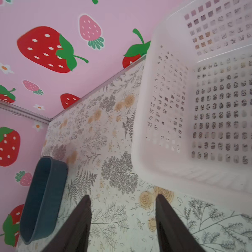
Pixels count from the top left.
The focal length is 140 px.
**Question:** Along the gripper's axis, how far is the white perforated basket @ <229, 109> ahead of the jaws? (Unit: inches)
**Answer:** The axial distance from the jaws to the white perforated basket @ <229, 109> is 5.8 in.

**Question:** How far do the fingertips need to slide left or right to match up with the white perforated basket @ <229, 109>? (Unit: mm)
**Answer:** The side-to-side move that centers the gripper on the white perforated basket @ <229, 109> is 174 mm right.

